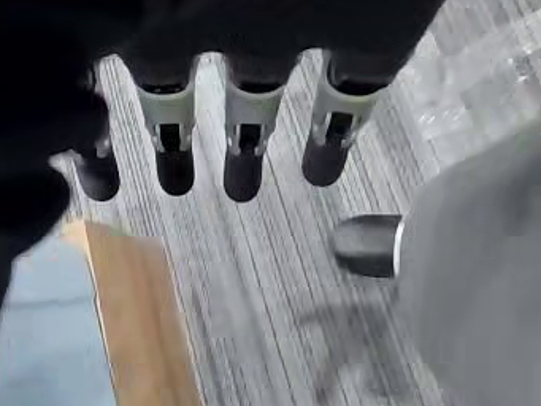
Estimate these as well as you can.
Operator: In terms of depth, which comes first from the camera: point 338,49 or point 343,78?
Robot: point 338,49
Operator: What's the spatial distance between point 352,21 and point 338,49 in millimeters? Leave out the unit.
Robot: 12
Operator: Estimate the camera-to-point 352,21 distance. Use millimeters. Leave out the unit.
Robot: 92
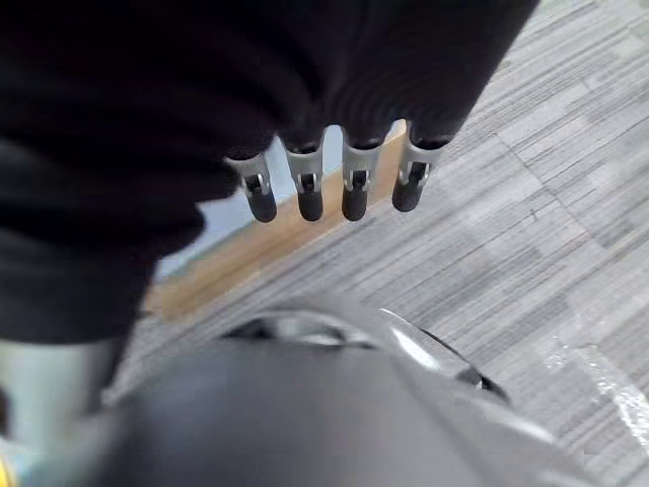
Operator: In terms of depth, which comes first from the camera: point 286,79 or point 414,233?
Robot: point 286,79
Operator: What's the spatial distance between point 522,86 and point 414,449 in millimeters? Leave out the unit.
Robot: 800
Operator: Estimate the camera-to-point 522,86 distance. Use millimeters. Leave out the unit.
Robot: 659
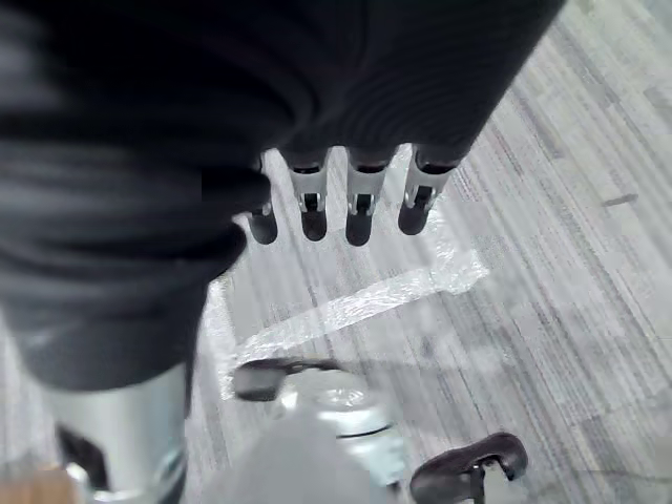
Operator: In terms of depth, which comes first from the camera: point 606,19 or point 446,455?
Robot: point 446,455
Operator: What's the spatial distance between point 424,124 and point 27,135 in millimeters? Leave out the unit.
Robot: 72
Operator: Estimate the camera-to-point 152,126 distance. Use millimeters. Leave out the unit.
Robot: 47
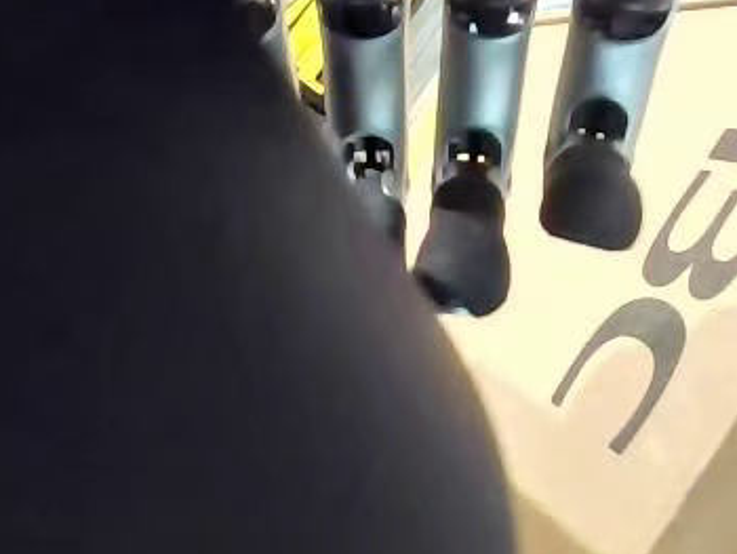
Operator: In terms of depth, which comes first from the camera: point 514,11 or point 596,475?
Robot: point 514,11
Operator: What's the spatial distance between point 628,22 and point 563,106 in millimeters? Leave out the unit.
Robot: 20
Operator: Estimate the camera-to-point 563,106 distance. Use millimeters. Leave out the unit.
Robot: 116
